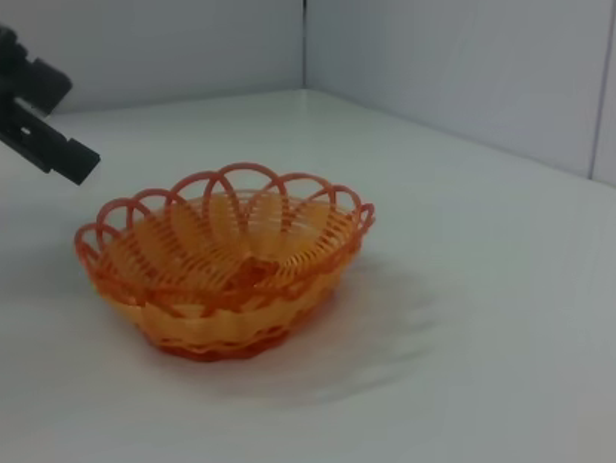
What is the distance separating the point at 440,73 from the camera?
2.523 feet

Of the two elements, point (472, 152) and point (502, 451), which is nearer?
point (502, 451)

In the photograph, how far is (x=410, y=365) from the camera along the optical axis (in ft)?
1.278

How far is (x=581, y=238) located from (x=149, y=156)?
339 mm

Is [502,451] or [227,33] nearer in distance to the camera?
[502,451]

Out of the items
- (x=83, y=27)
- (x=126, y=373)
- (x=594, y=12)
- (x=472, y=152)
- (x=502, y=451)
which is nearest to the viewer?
(x=502, y=451)

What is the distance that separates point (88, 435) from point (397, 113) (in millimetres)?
552

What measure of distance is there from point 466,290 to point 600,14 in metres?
0.252

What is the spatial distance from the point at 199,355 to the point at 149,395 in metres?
0.035

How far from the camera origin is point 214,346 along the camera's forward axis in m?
0.383

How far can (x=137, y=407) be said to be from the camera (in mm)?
354

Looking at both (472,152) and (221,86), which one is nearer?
(472,152)

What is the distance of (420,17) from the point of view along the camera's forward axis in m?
0.778

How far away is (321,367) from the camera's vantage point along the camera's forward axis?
387 mm

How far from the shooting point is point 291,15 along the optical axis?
0.931 meters

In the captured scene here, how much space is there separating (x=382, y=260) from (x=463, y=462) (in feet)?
0.638

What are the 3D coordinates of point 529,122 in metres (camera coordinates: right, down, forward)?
(0.164, -0.081, 0.688)

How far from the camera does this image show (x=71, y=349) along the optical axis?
40.0 cm

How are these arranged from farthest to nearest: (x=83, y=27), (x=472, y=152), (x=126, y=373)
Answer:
(x=83, y=27) → (x=472, y=152) → (x=126, y=373)

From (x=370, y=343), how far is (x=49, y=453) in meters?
0.153

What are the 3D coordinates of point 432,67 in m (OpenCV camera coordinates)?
(0.104, -0.138, 0.776)

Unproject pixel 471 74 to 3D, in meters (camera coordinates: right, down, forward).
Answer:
(0.129, -0.124, 0.736)

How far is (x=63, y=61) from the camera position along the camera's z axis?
2.749 feet
